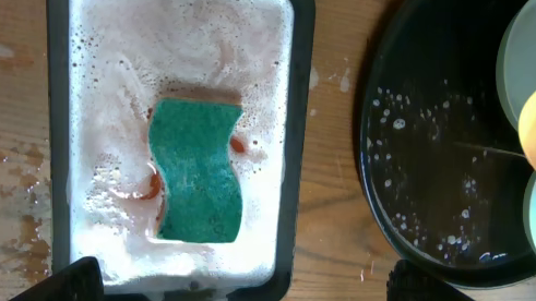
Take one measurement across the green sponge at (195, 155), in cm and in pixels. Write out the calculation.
Real size ≈ 11.3 cm
Edges: (195, 100), (195, 242)
Apparent size = 242 - 100 = 142 px
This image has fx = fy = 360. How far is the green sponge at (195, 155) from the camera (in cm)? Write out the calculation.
Depth = focal length · real size / apparent size = 360 · 11.3 / 142 = 28.6 cm
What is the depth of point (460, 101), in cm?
35.4
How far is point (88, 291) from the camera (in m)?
0.09
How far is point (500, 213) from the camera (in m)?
0.39
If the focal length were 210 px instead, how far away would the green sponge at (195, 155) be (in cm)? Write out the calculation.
Depth = focal length · real size / apparent size = 210 · 11.3 / 142 = 16.7 cm
